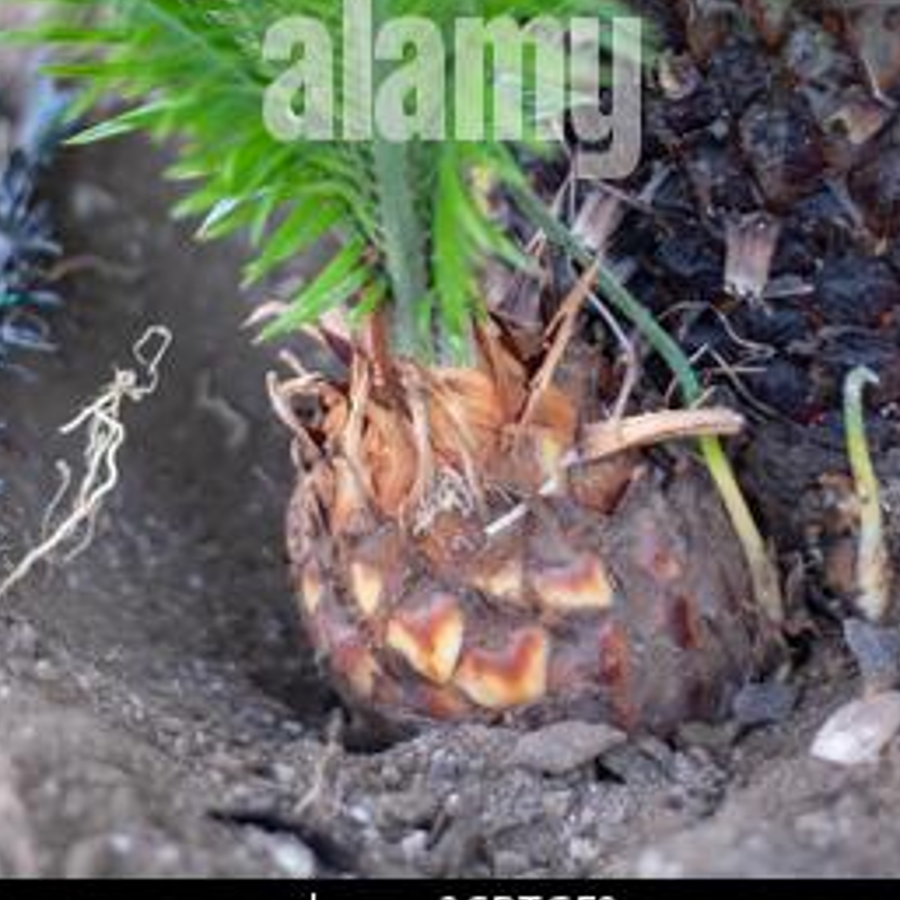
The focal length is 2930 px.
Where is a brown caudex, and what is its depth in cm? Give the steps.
Location: (513, 548)
Opposite edges: (295, 453), (765, 649)
Span in the image = sqrt((765 - 295)^2 + (649 - 453)^2) = 509 px
Real span: about 12.1 cm
Distance from the camera = focal length * real span / span in the image = 2930 * 12.1 / 509 = 69.7 cm
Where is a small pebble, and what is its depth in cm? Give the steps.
Location: (565, 747)
Opposite edges: (513, 758), (621, 733)
Span in the image = sqrt((621 - 513)^2 + (758 - 733)^2) = 111 px
Real span: about 2.6 cm
Distance from the camera = focal length * real span / span in the image = 2930 * 2.6 / 111 = 68.6 cm
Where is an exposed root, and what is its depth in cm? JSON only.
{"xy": [96, 460], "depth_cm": 72.9}
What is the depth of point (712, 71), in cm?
67.5
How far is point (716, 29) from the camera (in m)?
0.668
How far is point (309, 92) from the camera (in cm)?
62.5
